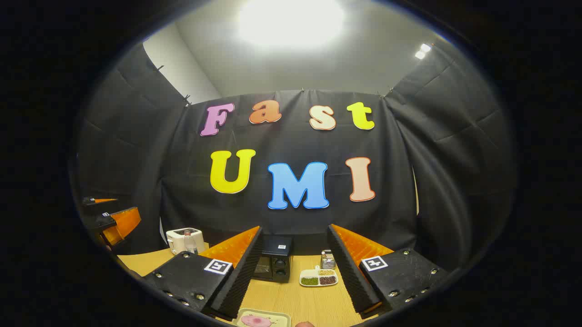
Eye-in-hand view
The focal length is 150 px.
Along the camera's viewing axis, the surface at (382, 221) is 28.8 inches out.
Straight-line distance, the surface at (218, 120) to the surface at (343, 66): 85.6 inches.
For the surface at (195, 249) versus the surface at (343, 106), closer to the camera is the surface at (195, 249).
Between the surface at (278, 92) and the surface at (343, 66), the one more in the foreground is the surface at (278, 92).
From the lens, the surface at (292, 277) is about 18.7 inches away.
